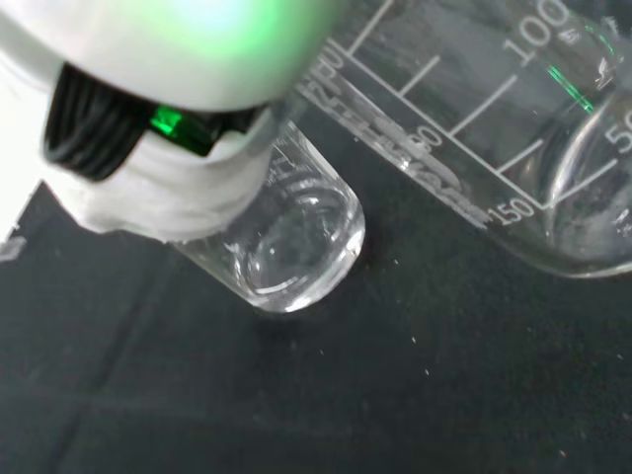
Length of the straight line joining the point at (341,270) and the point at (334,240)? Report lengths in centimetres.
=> Somewhere around 1.2 centimetres.
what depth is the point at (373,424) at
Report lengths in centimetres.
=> Somewhere near 18.9 centimetres.
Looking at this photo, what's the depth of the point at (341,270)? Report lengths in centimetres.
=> It's about 23.0 centimetres away.
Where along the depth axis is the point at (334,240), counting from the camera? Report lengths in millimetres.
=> 227 millimetres.
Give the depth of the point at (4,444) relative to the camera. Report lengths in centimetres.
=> Maybe 30.2 centimetres.
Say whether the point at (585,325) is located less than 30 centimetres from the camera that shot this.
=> Yes.
